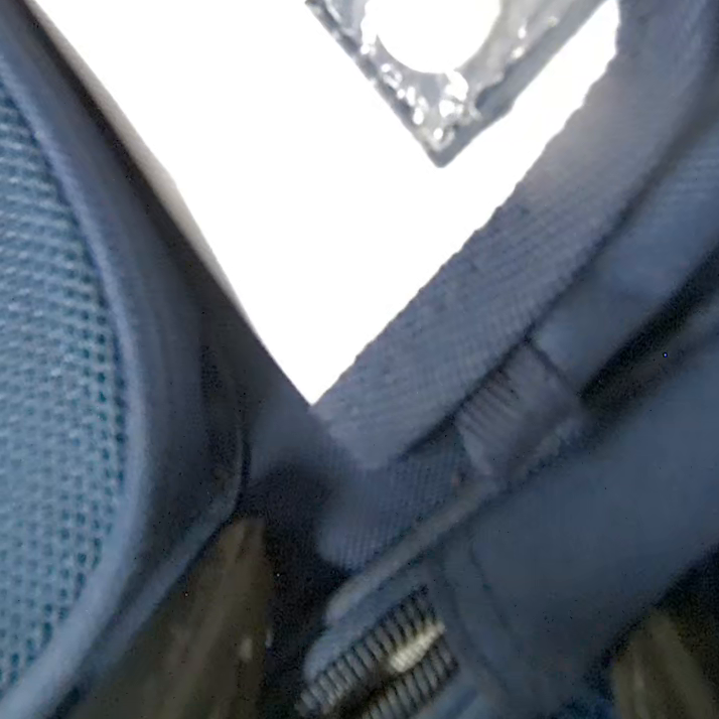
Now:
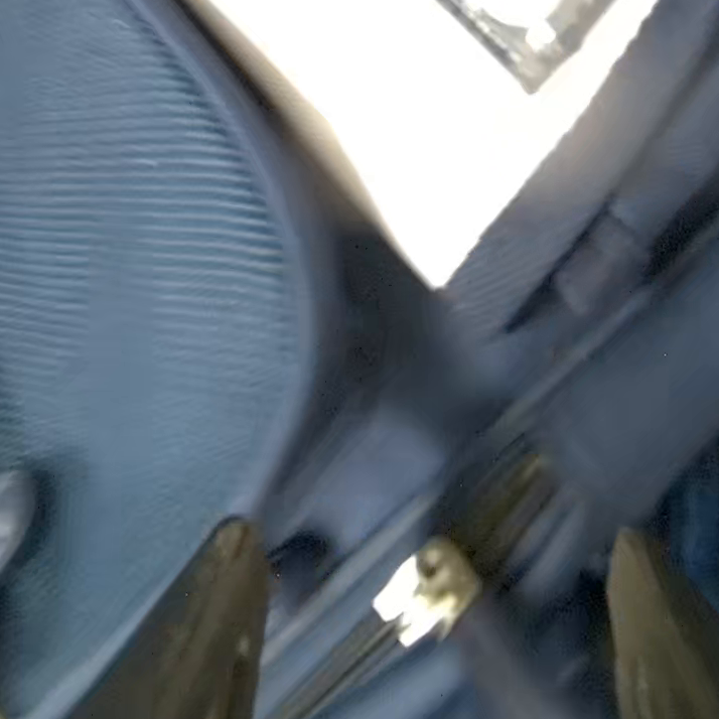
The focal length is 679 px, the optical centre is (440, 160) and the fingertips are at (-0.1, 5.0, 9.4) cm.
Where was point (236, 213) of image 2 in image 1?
[64, 292]
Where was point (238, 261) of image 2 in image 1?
[65, 356]
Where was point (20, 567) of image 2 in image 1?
out of view
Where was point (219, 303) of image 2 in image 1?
[39, 408]
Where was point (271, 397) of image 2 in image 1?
[95, 535]
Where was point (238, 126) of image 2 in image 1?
[68, 174]
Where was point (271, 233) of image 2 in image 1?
[104, 322]
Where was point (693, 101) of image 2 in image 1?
[653, 201]
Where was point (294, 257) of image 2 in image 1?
[130, 357]
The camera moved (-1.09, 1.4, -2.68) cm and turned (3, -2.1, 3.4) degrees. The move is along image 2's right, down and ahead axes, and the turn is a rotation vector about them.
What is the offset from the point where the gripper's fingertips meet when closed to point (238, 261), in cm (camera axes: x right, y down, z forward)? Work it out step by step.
In image 1: (65, 356)
Lens distortion: small
Without the rotation = (65, 356) rotated by (-3, 2.1, -3.4) degrees = (104, 412)
Parallax in y = 412 - 261 = 151 px
Pixels from centre = 412 - 160 = 252 px
Depth = (focal length * move down - pixels from centre * move ahead) / parallax = (679 * 1.4 - 252 * (-2.68)) / 151 = (950.6 - (-675.36)) / 151 = 1625.96 / 151 = 10.8 cm
Right of the camera = (x - centre x) * depth / focal length = (238 - 440) * 10.8 / 679 = -3.2 cm
Down from the camera = (y - centre y) * depth / focal length = (261 - 160) * 10.8 / 679 = 1.6 cm
Offset = (right, down, depth) - fingertips = (-3.2, 1.6, 10.8) - (-0.1, 5.0, 9.4) = (-3.1, -3.4, 1.4) cm
Between the fingers? no
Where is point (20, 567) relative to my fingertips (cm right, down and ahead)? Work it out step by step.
In image 1: out of view, so can't triangulate
Depth: about 12.3 cm
Right of the camera: about -7.6 cm
Down from the camera: about 6.9 cm
Offset = (right, down, depth) - fingertips = (-7.6, 6.9, 12.3) - (-0.1, 5.0, 9.4) = (-7.5, 1.9, 2.9) cm
Between the fingers? no
